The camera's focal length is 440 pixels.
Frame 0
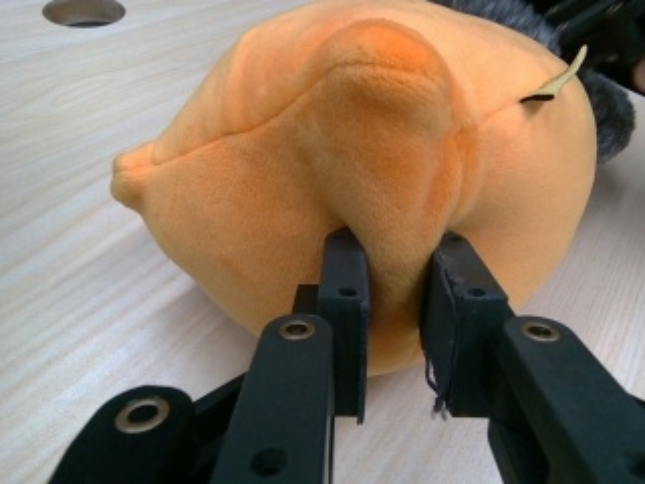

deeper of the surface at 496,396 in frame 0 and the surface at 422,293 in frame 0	The surface at 422,293 in frame 0.
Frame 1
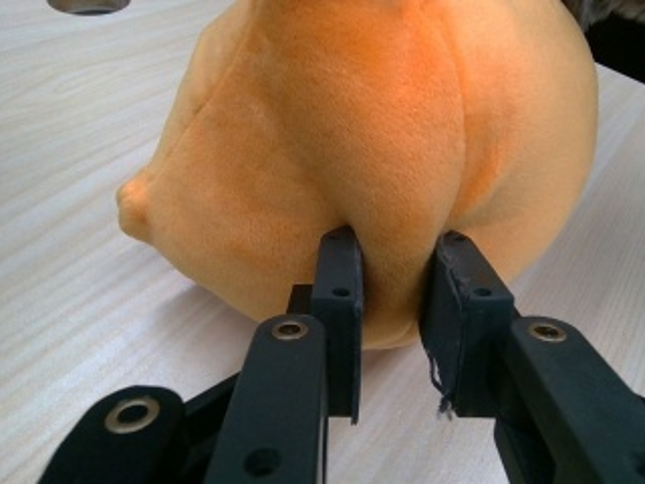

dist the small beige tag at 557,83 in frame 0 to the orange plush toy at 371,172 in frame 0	2.0in.
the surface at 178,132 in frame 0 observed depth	4.5in.
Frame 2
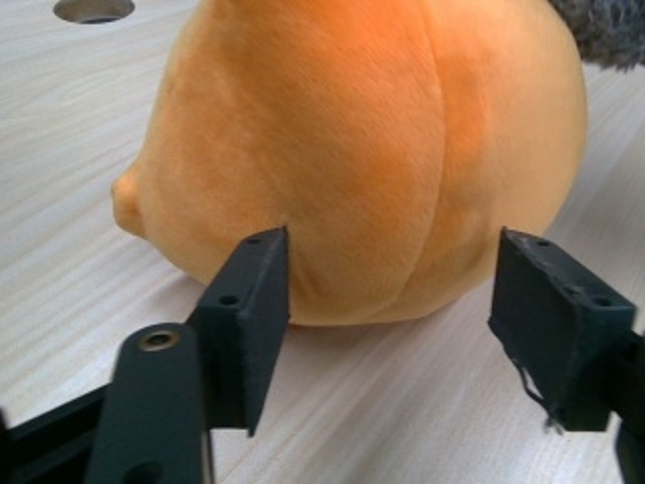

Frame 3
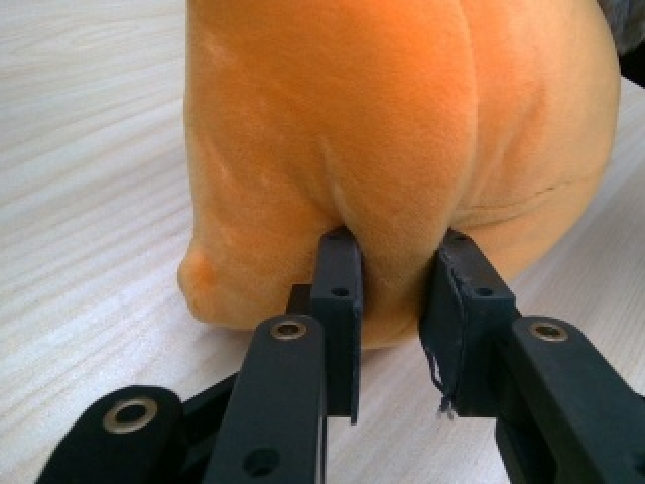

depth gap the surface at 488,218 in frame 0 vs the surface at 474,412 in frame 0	0.8in.
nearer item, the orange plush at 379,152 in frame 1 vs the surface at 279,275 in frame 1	The orange plush at 379,152 in frame 1.
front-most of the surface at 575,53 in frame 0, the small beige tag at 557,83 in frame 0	The small beige tag at 557,83 in frame 0.
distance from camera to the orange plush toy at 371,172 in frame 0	3.3in.
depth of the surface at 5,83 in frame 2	9.5in.
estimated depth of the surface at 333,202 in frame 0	3.6in.
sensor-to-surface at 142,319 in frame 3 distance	5.6in.
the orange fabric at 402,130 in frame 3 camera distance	2.9in.
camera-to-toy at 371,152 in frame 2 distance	3.9in.
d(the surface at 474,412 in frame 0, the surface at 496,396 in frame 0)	0.3in.
